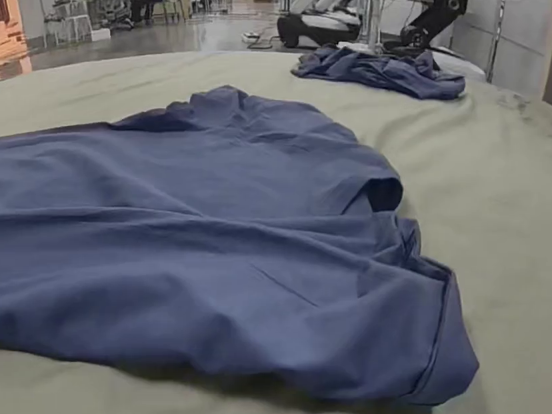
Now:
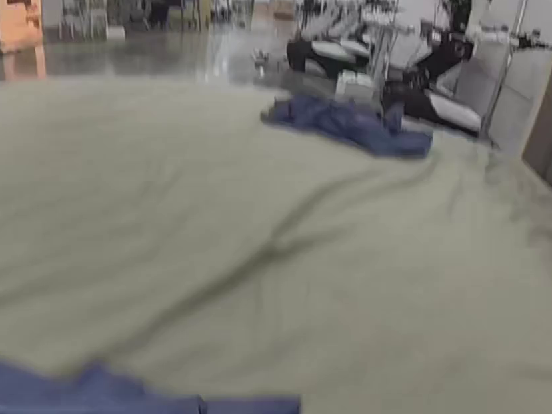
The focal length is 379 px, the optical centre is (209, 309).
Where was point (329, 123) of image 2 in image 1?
[364, 70]
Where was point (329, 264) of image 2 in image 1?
[427, 193]
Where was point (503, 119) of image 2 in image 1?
[505, 70]
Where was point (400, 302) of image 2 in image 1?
[506, 226]
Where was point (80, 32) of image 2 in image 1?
[64, 39]
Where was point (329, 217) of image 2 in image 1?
[404, 151]
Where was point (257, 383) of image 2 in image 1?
hidden
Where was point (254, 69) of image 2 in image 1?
[247, 50]
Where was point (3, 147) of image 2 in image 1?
[21, 126]
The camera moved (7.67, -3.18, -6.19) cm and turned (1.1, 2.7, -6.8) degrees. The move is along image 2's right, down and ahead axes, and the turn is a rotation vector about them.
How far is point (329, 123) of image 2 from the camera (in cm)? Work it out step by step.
Same point in image 1: (364, 70)
Lens distortion: too large to triangulate
Estimated depth ≈ 68.6 cm
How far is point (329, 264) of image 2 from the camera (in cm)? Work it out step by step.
Same point in image 1: (427, 193)
Lens distortion: too large to triangulate
Estimated depth ≈ 38.3 cm
